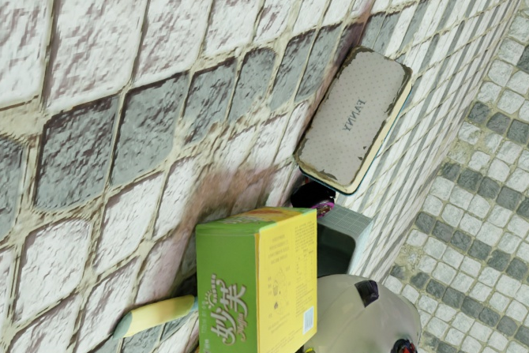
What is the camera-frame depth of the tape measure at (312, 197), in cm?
97.0
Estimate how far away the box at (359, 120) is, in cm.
89.5
